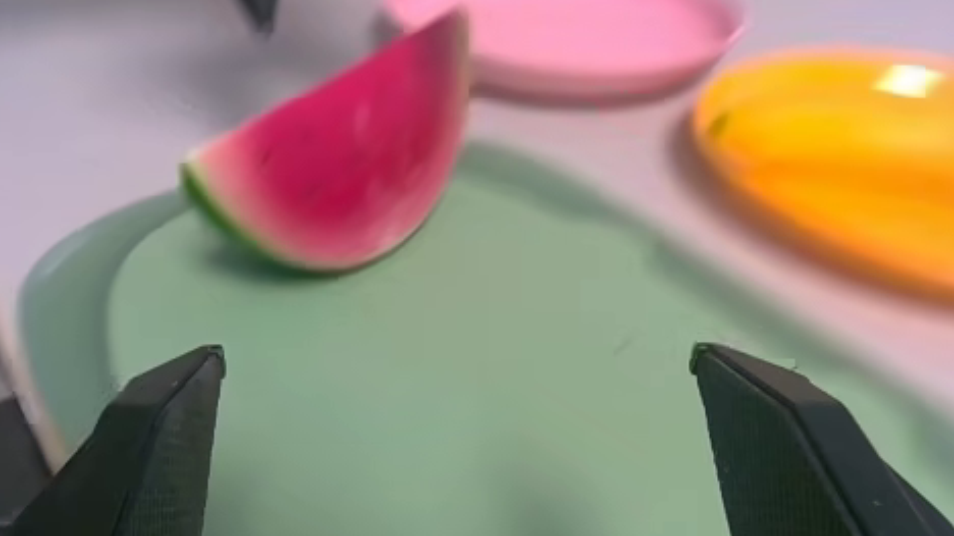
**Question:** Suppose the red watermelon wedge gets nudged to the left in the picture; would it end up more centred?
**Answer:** No

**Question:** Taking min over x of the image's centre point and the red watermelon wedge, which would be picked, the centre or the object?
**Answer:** The object

